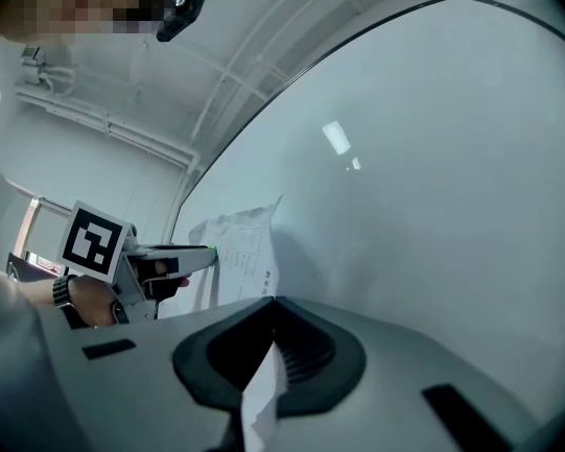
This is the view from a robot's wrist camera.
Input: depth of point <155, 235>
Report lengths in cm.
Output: 151.8 centimetres
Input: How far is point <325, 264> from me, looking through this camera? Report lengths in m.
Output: 0.102 metres
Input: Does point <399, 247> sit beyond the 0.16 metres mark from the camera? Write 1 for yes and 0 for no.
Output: 0
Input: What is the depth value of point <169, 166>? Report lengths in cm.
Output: 182.5 centimetres
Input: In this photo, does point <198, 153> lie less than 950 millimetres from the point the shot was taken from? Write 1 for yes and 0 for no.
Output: 0
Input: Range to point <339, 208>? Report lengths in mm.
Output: 107 millimetres
